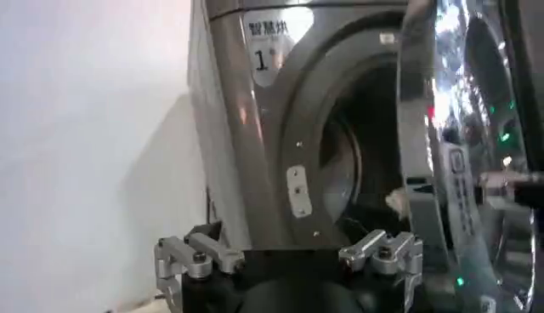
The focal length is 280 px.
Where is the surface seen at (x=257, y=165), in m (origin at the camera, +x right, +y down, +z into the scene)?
(-0.024, 0.008, 0.436)

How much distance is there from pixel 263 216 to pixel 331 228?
0.119 metres

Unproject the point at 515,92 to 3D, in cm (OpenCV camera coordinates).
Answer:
(57.3, -16.0, 65.7)

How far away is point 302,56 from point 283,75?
4.6cm

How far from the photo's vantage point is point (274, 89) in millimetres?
438

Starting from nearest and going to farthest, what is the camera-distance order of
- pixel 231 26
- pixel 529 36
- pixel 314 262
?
pixel 314 262
pixel 231 26
pixel 529 36

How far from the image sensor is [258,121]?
0.431 m

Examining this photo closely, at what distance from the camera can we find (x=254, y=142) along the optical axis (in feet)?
1.424

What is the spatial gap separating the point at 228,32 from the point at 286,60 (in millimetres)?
100

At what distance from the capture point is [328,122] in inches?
19.11

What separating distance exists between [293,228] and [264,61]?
0.865 ft

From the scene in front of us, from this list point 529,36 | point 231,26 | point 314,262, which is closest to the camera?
point 314,262

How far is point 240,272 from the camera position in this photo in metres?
0.141

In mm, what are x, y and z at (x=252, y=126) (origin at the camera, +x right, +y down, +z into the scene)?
(-32, -52, 433)

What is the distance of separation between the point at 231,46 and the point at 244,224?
0.933 feet

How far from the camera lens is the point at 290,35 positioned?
446 millimetres

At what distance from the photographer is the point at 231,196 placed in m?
0.516

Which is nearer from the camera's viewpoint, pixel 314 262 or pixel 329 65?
pixel 314 262

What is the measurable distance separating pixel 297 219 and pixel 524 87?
63.7cm

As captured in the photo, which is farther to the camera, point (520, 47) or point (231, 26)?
point (520, 47)

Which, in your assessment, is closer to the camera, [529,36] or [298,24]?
[298,24]

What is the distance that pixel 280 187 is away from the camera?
0.439 m

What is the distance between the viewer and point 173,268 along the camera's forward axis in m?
0.153
